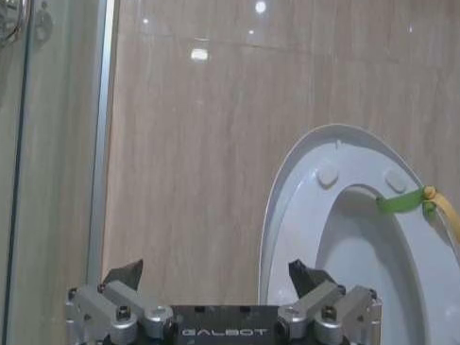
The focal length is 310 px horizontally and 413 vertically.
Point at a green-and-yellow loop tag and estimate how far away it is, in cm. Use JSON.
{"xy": [425, 198], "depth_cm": 55.3}
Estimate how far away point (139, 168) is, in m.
0.901
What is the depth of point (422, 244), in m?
0.550
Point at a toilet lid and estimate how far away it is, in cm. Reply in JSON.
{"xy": [404, 250], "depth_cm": 56.4}
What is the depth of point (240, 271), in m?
0.890
